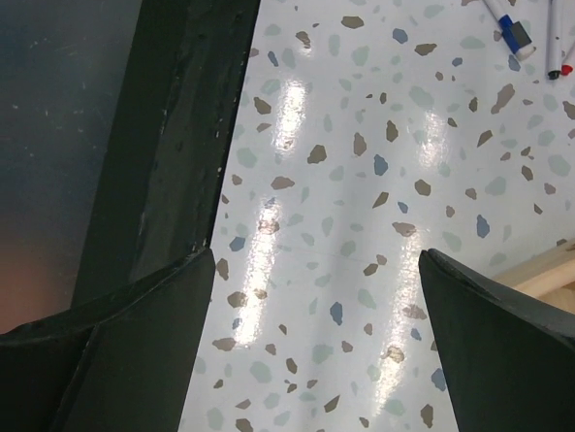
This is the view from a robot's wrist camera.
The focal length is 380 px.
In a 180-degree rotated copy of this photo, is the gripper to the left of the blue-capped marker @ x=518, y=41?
no

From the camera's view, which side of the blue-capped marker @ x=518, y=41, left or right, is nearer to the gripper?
left

